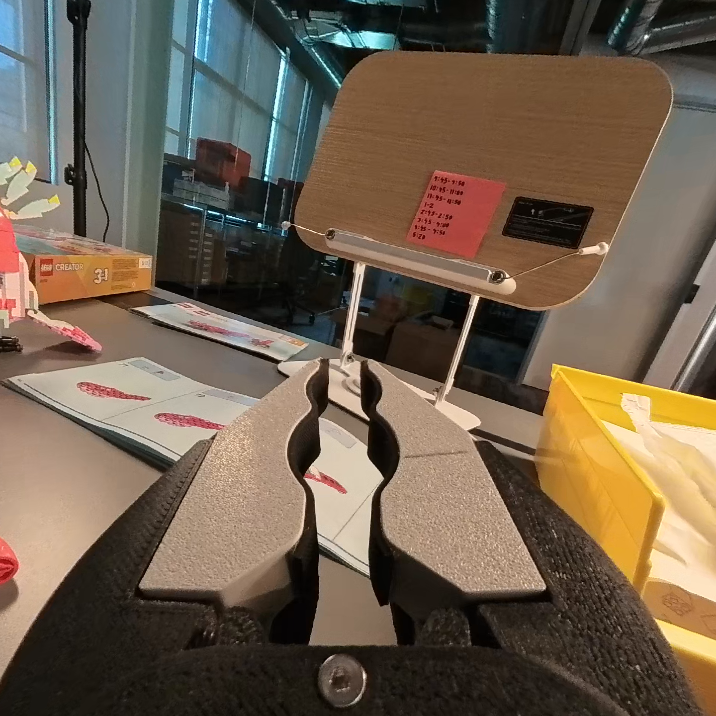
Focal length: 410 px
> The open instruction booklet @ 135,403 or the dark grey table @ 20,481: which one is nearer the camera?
the dark grey table
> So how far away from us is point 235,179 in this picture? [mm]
4162 mm
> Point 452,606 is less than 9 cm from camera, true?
yes
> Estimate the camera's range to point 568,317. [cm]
377.0 cm
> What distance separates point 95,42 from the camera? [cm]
304.5 cm
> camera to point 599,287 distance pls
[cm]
367.2 cm
